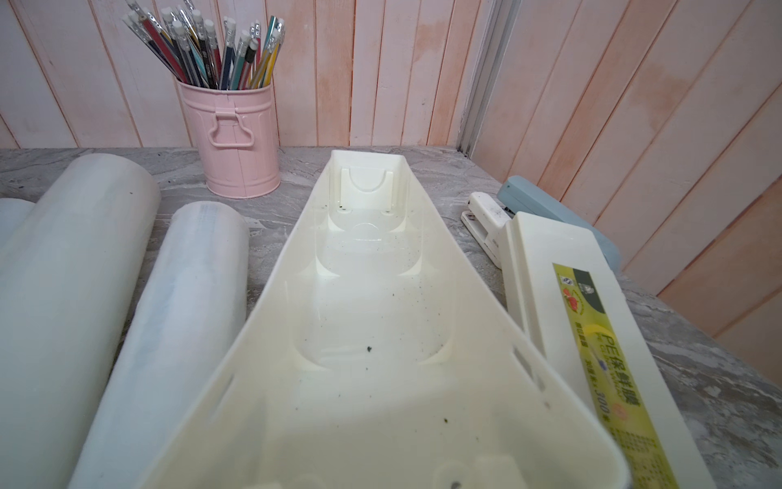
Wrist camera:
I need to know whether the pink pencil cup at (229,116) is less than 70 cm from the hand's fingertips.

Yes

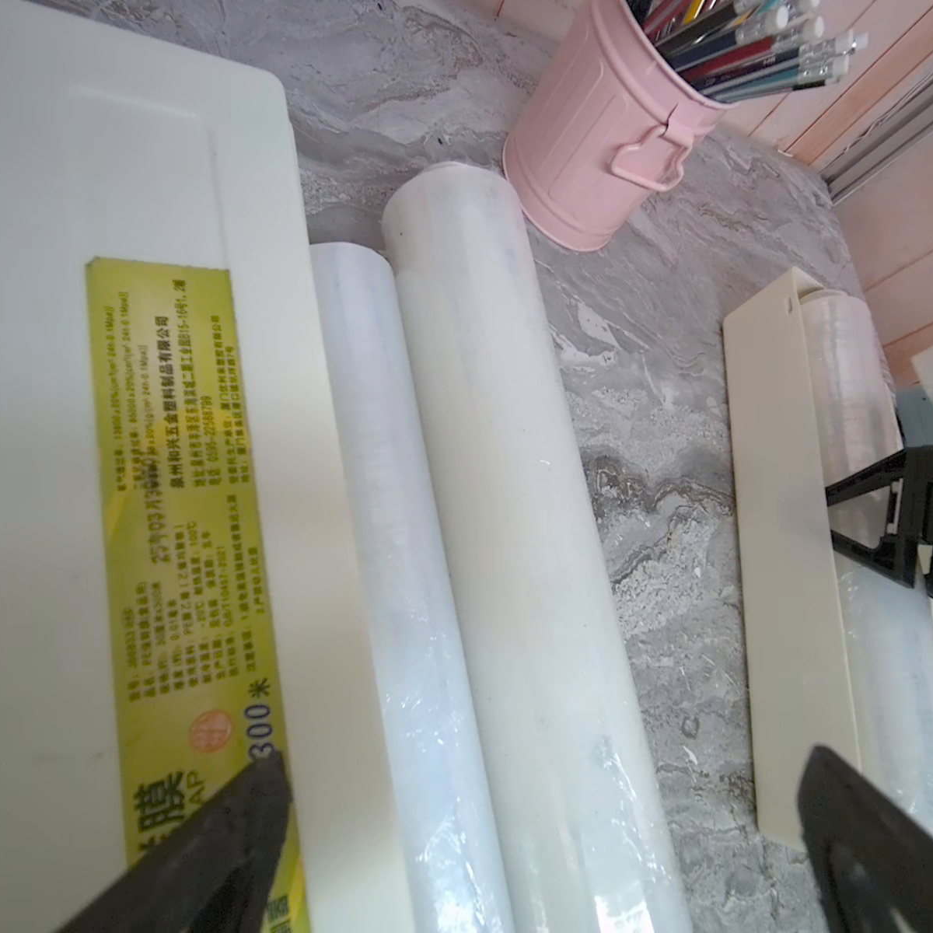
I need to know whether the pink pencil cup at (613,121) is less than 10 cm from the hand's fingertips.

No

